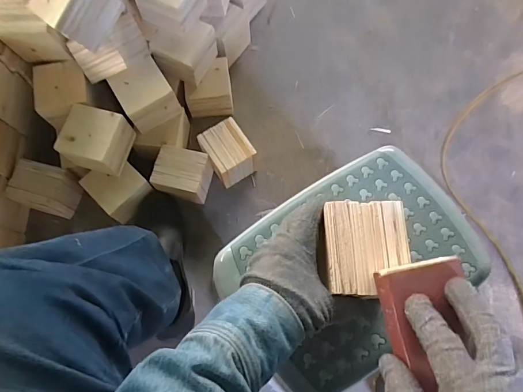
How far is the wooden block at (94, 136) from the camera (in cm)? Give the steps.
Endpoints: (62, 127), (130, 150)
True size ≈ 13.8 cm
Size in the image = sqrt((130 - 62)^2 + (150 - 127)^2) = 72 px
Focal length ≈ 380 px
Depth = focal length * true size / size in the image = 380 * 13.8 / 72 = 72.8 cm
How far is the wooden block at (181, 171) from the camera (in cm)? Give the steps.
Endpoints: (154, 163), (211, 181)
True size ≈ 12.2 cm
Size in the image = sqrt((211 - 154)^2 + (181 - 163)^2) = 60 px
Depth = focal length * true size / size in the image = 380 * 12.2 / 60 = 77.3 cm
